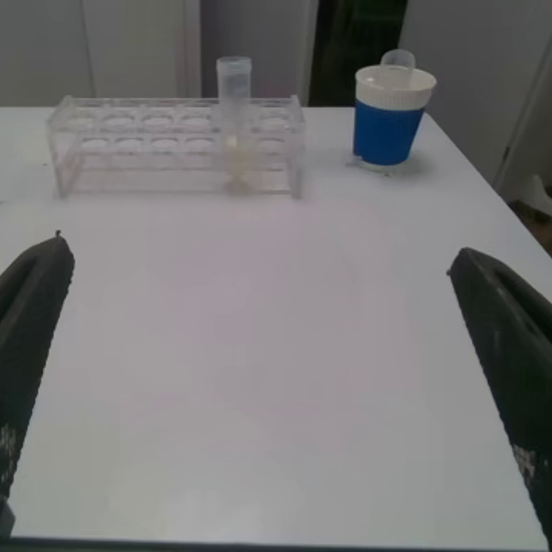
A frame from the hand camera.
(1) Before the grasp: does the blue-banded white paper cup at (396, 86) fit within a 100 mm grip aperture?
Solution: yes
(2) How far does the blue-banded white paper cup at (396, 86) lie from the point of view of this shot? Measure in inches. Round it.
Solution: 19 in
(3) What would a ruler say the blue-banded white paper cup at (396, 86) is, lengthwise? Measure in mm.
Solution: 99 mm
